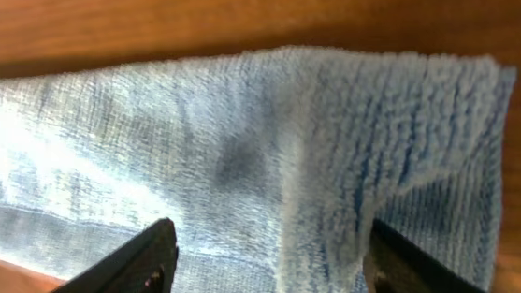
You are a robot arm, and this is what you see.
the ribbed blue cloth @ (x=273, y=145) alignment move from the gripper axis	0.003 meters to the right / 0.023 meters up.
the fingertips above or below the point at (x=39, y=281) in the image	Above.
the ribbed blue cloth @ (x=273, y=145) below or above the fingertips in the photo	Above.
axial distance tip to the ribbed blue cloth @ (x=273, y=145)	0.021 meters.
